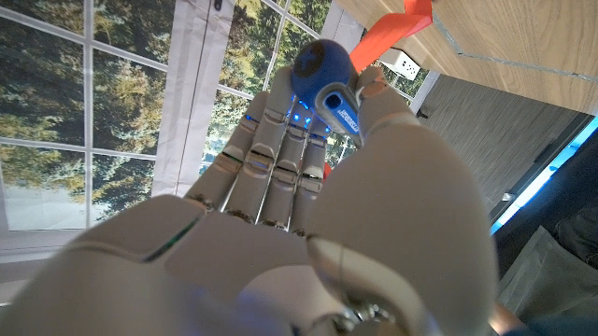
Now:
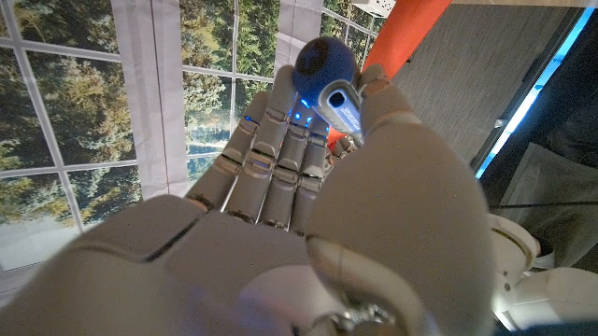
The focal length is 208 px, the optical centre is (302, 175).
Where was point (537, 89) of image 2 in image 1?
[551, 170]
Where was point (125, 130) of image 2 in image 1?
[154, 128]
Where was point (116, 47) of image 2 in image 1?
[166, 59]
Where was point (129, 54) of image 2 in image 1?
[175, 66]
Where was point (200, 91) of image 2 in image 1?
[228, 108]
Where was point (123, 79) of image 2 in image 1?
[164, 86]
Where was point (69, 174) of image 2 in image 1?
[94, 155]
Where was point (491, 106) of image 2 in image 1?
[500, 178]
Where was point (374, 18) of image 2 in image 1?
[398, 76]
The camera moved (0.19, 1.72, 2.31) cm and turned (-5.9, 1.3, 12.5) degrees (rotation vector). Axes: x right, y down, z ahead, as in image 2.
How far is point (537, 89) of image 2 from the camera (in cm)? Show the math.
In image 1: (551, 170)
Lens distortion: small, but non-square pixels can throw off triangulation
Depth ≈ 129.0 cm
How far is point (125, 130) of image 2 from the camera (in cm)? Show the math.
In image 1: (154, 128)
Lens distortion: small
Without the rotation = (154, 128) rotated by (5.9, -1.3, -12.5) degrees = (134, 139)
Shift in x = 134 − 125 = 9 px, too small to triangulate
Depth ≈ 43.5 cm
